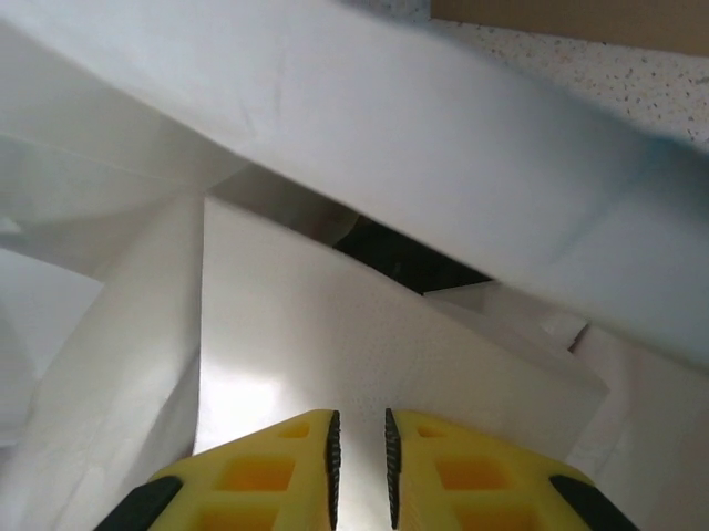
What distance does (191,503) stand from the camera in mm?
58

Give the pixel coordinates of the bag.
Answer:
(332, 343)

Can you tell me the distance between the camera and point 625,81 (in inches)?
9.84

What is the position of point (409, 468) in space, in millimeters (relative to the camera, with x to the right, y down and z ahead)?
(8, 31, 68)

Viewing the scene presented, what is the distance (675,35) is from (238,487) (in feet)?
0.963

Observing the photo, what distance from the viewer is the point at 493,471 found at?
0.070m

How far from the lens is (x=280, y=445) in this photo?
7.3 centimetres

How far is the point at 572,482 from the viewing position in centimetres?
6.1

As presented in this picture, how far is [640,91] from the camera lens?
24.9 centimetres

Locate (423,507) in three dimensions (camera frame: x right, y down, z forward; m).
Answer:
(0.009, 0.032, 0.058)

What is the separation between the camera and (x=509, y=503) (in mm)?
58

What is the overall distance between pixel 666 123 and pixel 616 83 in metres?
0.036

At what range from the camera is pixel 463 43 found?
26.5 centimetres

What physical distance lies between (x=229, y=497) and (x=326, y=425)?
0.026 meters
